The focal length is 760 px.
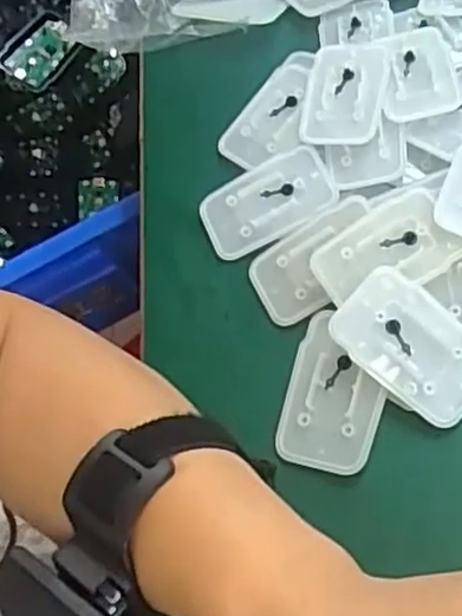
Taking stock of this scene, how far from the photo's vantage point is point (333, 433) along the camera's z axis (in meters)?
0.330

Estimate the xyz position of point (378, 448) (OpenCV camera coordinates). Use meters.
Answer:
(0.063, 0.059, 0.324)

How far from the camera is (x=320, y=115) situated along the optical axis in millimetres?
393

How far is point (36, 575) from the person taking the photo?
11.59 inches

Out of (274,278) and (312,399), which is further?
(274,278)

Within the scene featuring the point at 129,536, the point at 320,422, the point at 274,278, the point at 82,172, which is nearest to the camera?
the point at 129,536

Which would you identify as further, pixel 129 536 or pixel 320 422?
pixel 320 422

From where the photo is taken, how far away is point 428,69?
15.31 inches

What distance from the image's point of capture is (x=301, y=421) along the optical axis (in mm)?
336

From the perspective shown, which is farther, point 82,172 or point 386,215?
point 82,172

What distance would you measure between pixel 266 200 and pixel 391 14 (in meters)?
0.150

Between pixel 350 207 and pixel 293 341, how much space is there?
0.071 metres

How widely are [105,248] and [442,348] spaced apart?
0.314 m

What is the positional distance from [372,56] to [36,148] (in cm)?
33.7

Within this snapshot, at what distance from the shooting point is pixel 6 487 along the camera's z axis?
323 millimetres

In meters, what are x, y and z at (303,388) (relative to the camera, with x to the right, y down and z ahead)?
(0.033, 0.035, 0.341)

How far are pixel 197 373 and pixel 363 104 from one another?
16.0cm

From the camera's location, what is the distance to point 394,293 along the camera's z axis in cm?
33.2

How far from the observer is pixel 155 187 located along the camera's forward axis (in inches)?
16.58

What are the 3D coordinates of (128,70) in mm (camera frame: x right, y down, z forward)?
(-85, -199, 635)

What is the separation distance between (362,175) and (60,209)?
0.326 meters

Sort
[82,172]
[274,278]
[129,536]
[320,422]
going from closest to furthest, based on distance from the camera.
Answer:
[129,536], [320,422], [274,278], [82,172]

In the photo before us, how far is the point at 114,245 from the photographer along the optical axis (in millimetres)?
571
